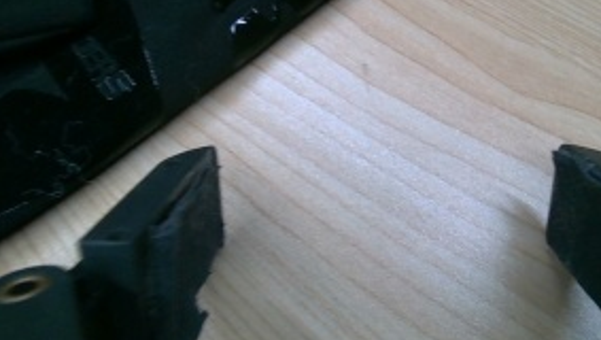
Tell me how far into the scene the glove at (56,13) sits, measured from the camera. Approximately 12 centimetres
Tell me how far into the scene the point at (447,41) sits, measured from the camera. Approximately 13 centimetres
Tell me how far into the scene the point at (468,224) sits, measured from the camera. Approximately 10 centimetres
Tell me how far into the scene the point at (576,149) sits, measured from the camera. Approximately 8 centimetres
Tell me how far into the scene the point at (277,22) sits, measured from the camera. Approximately 13 centimetres
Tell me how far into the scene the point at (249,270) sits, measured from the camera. Approximately 10 centimetres
